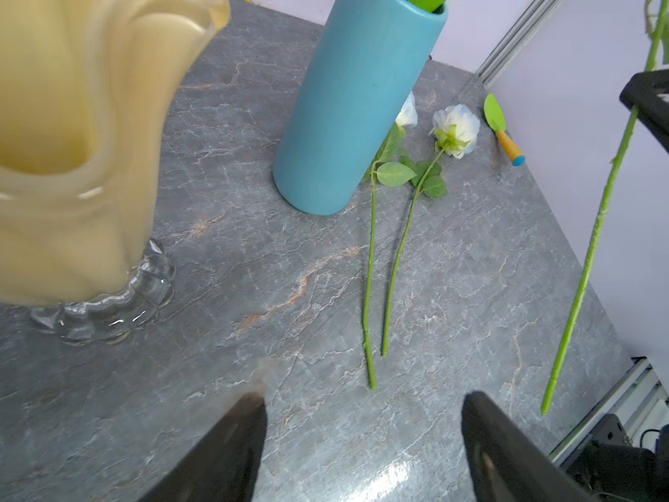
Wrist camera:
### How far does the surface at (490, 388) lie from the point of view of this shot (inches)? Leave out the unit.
13.5

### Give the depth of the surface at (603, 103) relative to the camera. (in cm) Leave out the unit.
51.2

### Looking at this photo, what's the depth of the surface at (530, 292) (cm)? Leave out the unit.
44.8

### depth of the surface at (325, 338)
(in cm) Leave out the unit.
29.5

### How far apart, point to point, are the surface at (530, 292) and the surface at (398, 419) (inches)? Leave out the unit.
12.7

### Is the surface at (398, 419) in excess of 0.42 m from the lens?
No.

